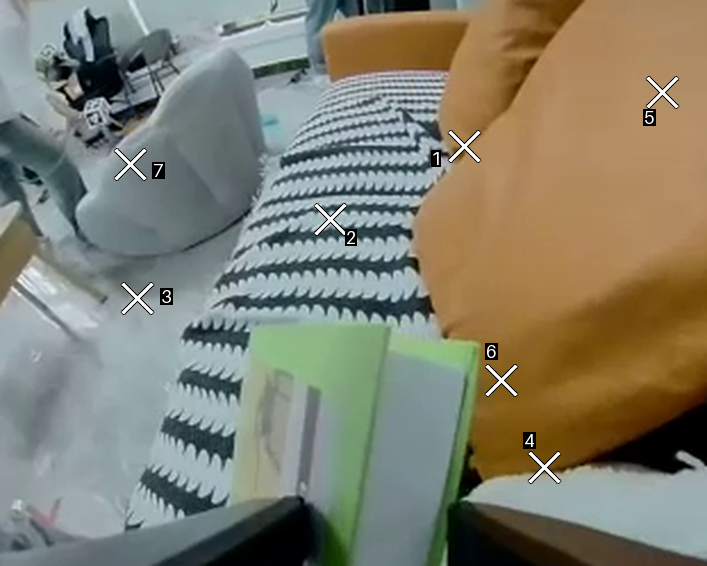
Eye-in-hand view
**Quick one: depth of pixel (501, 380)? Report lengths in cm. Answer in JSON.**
{"result_cm": 18.6}

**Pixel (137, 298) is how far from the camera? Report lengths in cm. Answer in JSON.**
{"result_cm": 105.6}

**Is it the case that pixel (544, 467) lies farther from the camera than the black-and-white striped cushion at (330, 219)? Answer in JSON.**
{"result": false}

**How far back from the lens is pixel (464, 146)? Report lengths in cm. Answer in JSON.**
{"result_cm": 43.4}

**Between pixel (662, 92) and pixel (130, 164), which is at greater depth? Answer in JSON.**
{"result": "pixel (130, 164)"}

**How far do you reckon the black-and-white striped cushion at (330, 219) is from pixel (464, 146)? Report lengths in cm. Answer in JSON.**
{"result_cm": 20.4}

